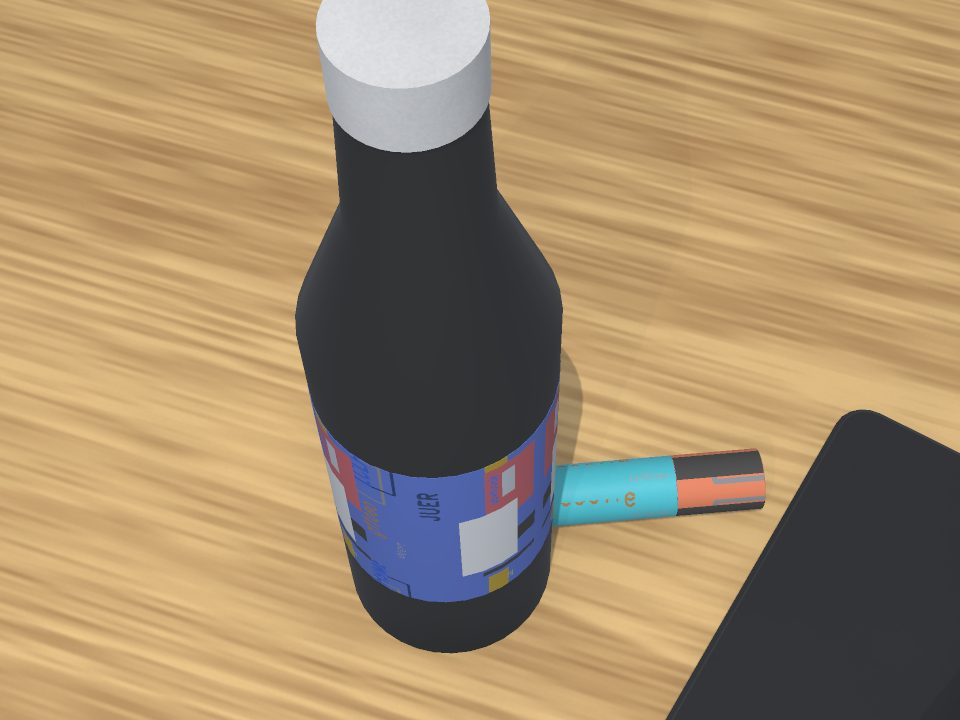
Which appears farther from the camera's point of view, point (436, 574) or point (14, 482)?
point (14, 482)

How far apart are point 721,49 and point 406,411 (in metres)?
0.288

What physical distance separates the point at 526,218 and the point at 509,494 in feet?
0.580

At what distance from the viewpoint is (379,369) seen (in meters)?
0.320

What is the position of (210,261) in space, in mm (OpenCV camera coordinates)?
(-91, -33, 520)

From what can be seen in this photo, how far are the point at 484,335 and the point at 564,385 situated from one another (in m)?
0.178

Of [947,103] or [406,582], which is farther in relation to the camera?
[947,103]

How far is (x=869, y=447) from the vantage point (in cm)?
47.0

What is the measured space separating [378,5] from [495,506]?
14.3 centimetres

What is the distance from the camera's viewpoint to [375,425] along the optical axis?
13.05 inches

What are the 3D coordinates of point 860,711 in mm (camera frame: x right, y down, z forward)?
(106, 98, 428)

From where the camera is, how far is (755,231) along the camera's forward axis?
1.711ft

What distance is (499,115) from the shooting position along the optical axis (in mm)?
549

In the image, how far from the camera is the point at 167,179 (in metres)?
0.538

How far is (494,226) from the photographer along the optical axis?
0.307 metres

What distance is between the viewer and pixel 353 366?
323mm

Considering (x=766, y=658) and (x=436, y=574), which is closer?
(x=436, y=574)

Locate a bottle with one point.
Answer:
[430, 333]
